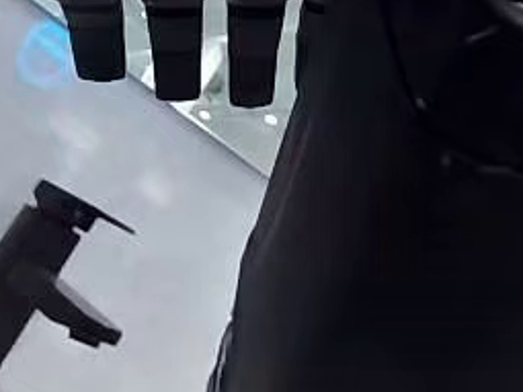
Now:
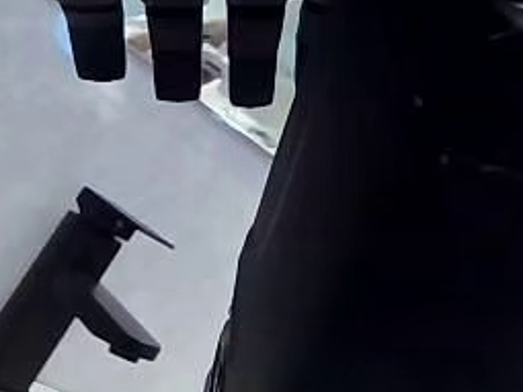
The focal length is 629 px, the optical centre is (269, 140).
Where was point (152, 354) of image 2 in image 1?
[114, 338]
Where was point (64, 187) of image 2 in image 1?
[21, 181]
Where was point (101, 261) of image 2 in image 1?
[60, 254]
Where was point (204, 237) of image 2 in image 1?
[167, 237]
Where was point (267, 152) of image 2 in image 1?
[230, 150]
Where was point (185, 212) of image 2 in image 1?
[148, 211]
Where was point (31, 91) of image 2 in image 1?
out of view
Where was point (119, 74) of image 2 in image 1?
on the gripper
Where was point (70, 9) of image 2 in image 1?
on the gripper
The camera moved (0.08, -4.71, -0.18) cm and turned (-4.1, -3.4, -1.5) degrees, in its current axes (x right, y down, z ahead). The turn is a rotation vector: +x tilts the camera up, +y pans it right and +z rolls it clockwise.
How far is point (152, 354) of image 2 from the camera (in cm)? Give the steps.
In image 1: (114, 338)
Lens distortion: small
Without the rotation = (114, 338) rotated by (4.1, 3.4, 1.5) degrees = (151, 284)
Parallax in y = 284 - 354 = -70 px
Pixels from centre = 284 - 140 = 144 px
Depth = (focal length * move down - pixels from centre * move ahead) / parallax = (629 * (-4.71) - 144 * (-0.18)) / (-70) = (-2962.59 - (-25.92)) / (-70) = -2936.67 / (-70) = 42.0 cm
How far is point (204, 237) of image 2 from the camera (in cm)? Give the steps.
In image 1: (167, 237)
Lens distortion: small
Without the rotation = (167, 237) rotated by (4.1, 3.4, 1.5) degrees = (204, 189)
Parallax in y = 189 - 237 = -48 px
Pixels from centre = 189 - 140 = 49 px
Depth = (focal length * move down - pixels from centre * move ahead) / parallax = (629 * (-4.71) - 49 * (-0.18)) / (-48) = (-2962.59 - (-8.82)) / (-48) = -2953.77 / (-48) = 61.5 cm
